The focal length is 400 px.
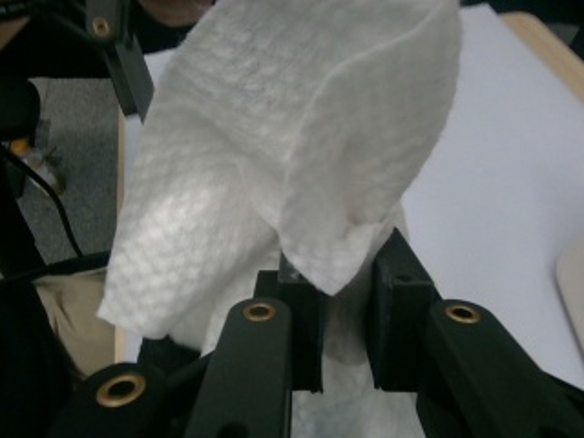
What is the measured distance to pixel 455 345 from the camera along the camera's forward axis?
0.06 metres

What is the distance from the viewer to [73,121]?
4.578 ft

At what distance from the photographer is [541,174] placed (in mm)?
383

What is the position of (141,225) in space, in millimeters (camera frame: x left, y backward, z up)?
(35, -93, -1)

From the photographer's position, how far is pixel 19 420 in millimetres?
323

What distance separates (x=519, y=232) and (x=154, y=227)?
34.4 cm

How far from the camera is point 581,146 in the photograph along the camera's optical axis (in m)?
0.40

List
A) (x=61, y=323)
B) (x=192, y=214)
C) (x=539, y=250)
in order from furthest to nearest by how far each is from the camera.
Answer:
(x=61, y=323), (x=539, y=250), (x=192, y=214)

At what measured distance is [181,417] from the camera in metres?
0.06

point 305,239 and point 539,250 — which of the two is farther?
point 539,250

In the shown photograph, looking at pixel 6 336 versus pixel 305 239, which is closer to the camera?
pixel 305 239

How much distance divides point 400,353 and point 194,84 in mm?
68

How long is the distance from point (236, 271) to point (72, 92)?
1.69m

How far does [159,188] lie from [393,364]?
0.06 metres

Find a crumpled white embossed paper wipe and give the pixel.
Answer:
(294,156)

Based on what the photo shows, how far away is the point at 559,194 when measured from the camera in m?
0.37

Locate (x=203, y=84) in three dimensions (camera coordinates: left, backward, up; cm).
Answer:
(1.8, -8.2, 2.8)

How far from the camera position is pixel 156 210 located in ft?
0.30
